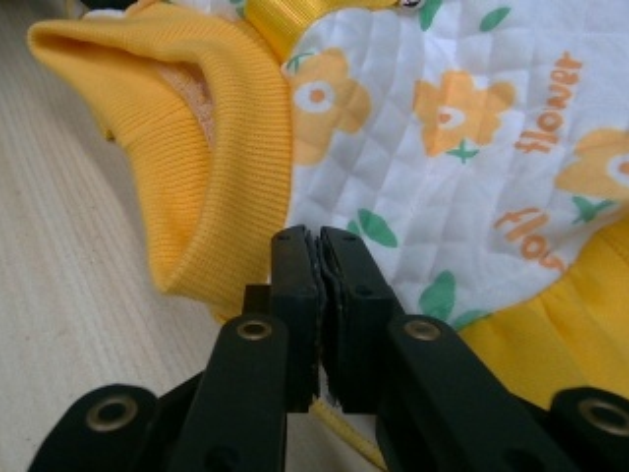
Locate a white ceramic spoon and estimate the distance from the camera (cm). No white ceramic spoon visible
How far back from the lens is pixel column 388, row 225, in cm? 10.0 centimeters
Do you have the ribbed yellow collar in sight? Yes
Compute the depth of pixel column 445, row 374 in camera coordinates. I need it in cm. 6.0 centimeters
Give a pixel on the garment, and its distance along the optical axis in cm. column 488, row 126, 12.3 centimeters
